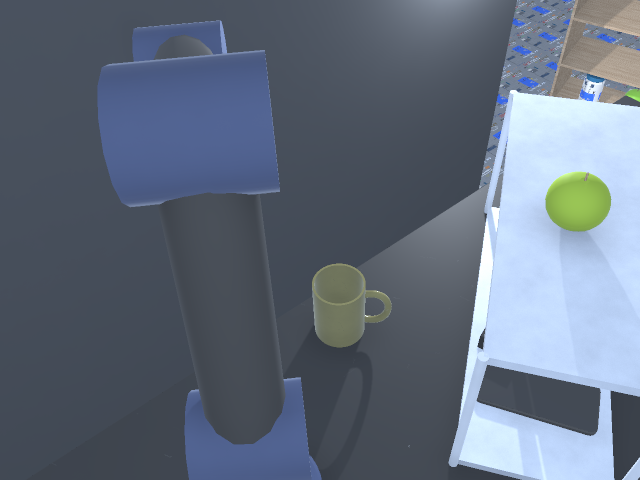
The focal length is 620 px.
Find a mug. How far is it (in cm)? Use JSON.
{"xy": [347, 316], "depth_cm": 82.8}
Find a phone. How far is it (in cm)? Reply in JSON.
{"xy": [542, 399], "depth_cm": 79.0}
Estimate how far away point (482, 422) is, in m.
0.780
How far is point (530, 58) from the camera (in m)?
2.759
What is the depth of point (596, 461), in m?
0.741
